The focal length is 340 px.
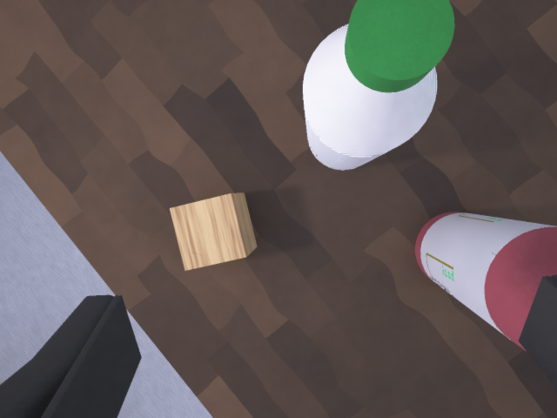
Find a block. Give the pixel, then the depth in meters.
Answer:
[213,231], 0.257 meters

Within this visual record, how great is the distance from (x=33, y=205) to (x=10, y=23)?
883 millimetres

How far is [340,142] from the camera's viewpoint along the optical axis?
0.515 ft

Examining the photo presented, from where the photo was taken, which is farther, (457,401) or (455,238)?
(457,401)

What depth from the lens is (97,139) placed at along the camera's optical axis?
1.027ft

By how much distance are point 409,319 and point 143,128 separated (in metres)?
0.29

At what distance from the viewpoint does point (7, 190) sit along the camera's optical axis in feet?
3.41

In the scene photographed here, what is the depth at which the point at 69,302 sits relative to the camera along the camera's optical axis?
40.89 inches

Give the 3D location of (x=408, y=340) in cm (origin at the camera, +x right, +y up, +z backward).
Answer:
(11.1, -11.2, -29.4)

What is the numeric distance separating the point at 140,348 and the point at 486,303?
1.06 m

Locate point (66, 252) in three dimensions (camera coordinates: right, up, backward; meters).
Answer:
(-0.633, -0.131, -1.031)

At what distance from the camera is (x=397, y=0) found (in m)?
0.10

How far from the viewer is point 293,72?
0.29m

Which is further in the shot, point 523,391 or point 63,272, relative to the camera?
point 63,272

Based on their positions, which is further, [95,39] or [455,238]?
[95,39]

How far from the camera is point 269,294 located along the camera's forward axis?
0.30m

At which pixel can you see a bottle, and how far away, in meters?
(489, 264), 0.172 meters

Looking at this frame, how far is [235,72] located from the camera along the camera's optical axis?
11.69 inches

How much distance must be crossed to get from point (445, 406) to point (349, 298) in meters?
0.12
